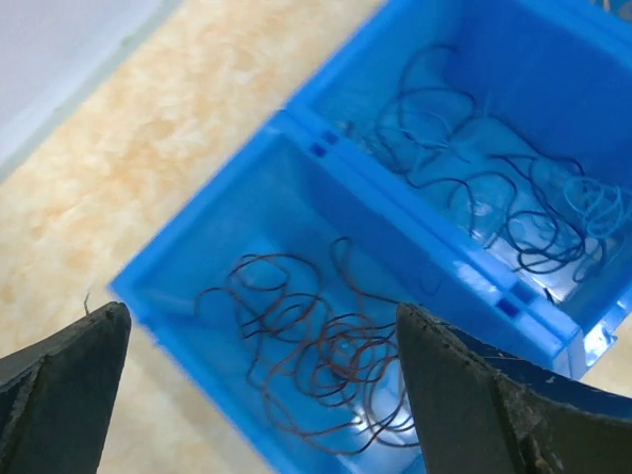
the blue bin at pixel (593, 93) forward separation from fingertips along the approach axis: 18 centimetres.
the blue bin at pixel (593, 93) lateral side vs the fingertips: Right.
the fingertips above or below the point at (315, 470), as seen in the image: Above.
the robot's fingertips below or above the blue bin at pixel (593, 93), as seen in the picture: Below.
